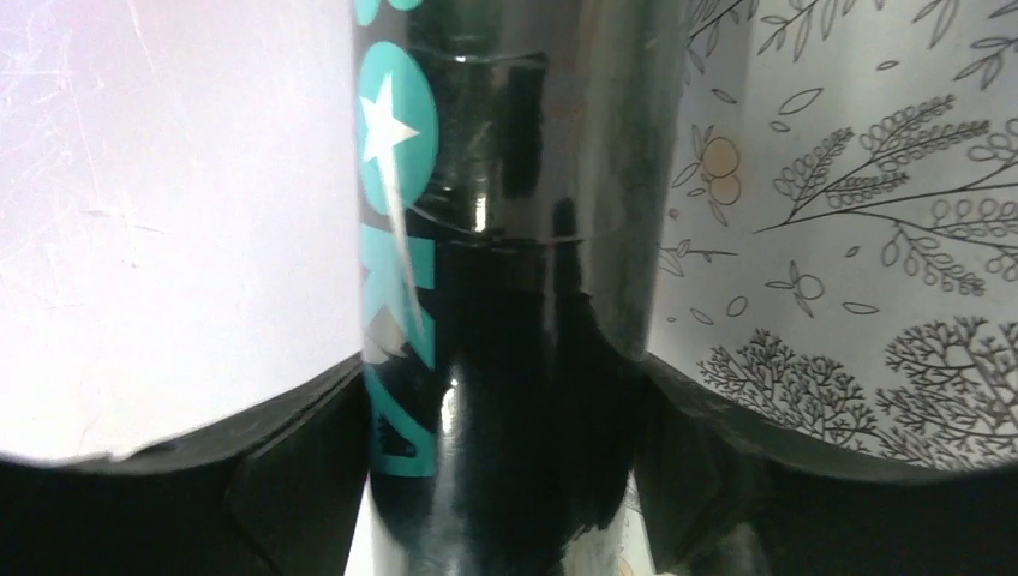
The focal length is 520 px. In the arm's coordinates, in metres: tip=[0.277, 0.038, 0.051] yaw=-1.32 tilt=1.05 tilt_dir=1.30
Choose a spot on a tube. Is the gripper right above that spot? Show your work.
Tube: pixel (518, 99)
Going straight down, the gripper lands at: (615, 319)
Offset right in the image ≈ 0.024 m (measured in the arm's xy plane; from this camera angle, the point appears left of the landing spot)
Offset up in the image ≈ 0.072 m
Image right, in the arm's axes = (cos(yaw), sin(yaw)) = (cos(-1.32), sin(-1.32)) = (0.248, -0.969)
Image up, in the arm's axes = (-sin(yaw), cos(yaw)) = (0.969, 0.248)
Move = offset right × image right + offset up × image up = 0.024 × (0.248, -0.969) + 0.072 × (0.969, 0.248) = (0.076, -0.005) m
Target = tip + move = (0.277, 0.038) + (0.076, -0.005) = (0.353, 0.033) m
Length of the move = √(0.076² + (-0.005)²) = 0.076 m
Lined up (within 0.02 m)? 0.076 ≥ 0.02, so no
